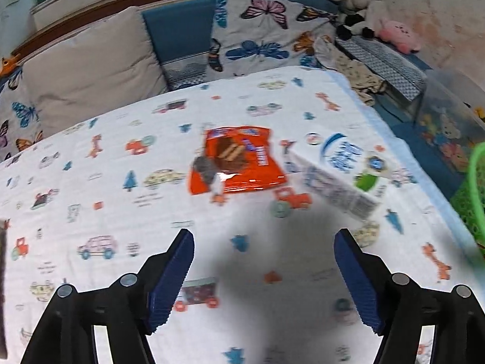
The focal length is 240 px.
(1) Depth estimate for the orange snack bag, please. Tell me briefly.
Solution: Around 26 cm.
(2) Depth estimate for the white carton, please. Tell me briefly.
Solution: Around 23 cm.
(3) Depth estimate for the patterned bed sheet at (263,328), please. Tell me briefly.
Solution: Around 17 cm.
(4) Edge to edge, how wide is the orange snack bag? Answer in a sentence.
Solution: It's about 8 cm across.
